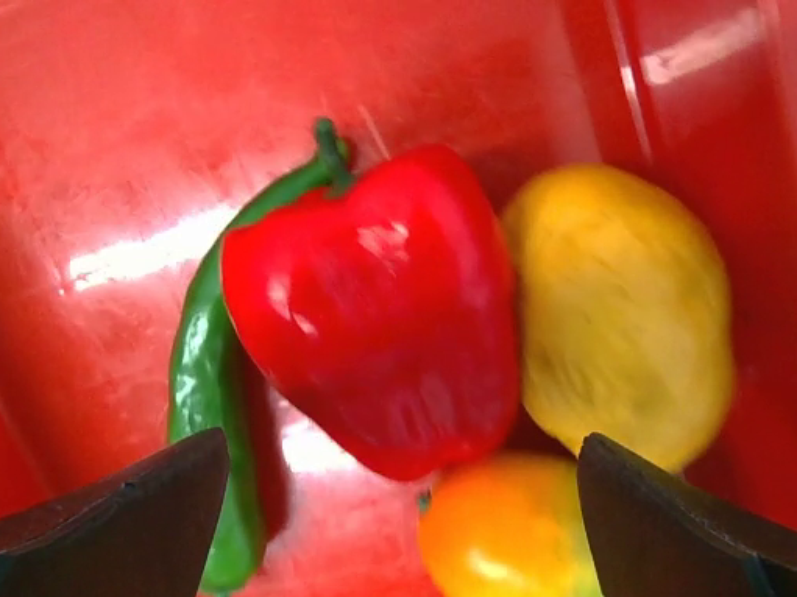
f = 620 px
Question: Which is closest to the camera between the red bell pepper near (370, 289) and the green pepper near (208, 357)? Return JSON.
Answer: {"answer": "red bell pepper"}

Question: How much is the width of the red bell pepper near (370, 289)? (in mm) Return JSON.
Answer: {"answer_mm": 78}

